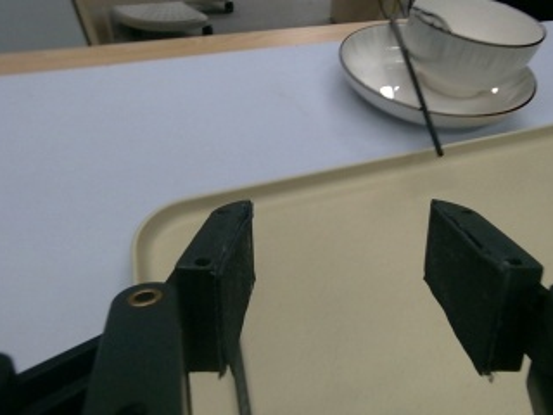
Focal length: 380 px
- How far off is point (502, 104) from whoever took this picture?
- 32.0 centimetres.
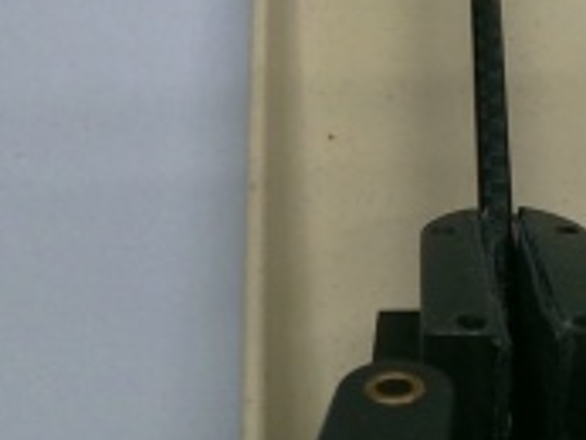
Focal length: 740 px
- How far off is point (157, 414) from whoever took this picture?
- 11.4 centimetres.
